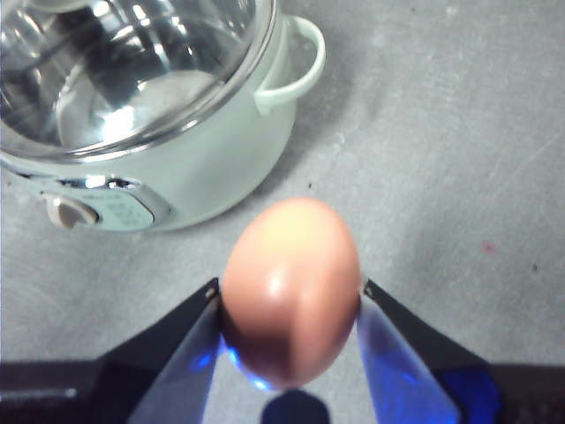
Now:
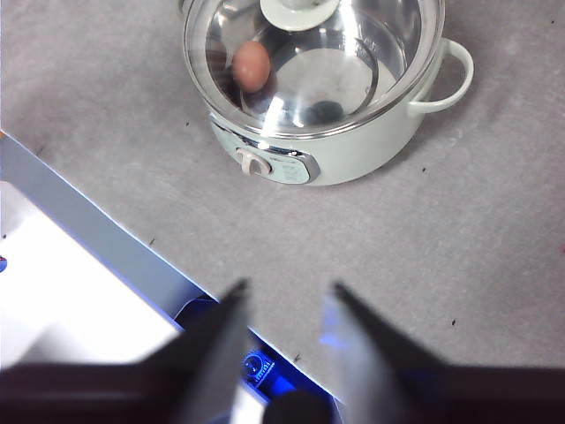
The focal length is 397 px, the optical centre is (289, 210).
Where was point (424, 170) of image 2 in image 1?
[310, 185]
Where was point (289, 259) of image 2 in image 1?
hidden
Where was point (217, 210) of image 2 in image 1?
[53, 288]
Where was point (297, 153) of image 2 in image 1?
[121, 182]
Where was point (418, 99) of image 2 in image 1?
[265, 87]
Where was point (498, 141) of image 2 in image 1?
[385, 139]
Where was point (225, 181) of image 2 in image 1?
[62, 247]
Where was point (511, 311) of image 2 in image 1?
hidden
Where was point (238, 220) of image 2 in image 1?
[84, 295]
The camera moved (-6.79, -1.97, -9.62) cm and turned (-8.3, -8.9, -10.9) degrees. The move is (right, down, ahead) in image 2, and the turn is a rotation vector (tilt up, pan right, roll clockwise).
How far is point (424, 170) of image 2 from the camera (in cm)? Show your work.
Match in image 1: (310, 185)
Lens distortion: small
With the camera's turn undone = (310, 185) rotated by (8.3, 8.9, 10.9) degrees = (384, 136)
Shift in x = 384 - 424 = -40 px
Pixels from centre = 384 - 289 = 95 px
Depth = (focal length * move right - pixels from centre * move ahead) / shift = (397 * (-6.79) - 95 * (-9.62)) / (-40) = (-2695.63 - (-913.9)) / (-40) = -1781.73 / (-40) = 44.5 cm
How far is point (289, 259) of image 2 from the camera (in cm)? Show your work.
Match in image 1: hidden, so can't triangulate
Estimated depth ≈ 44.9 cm
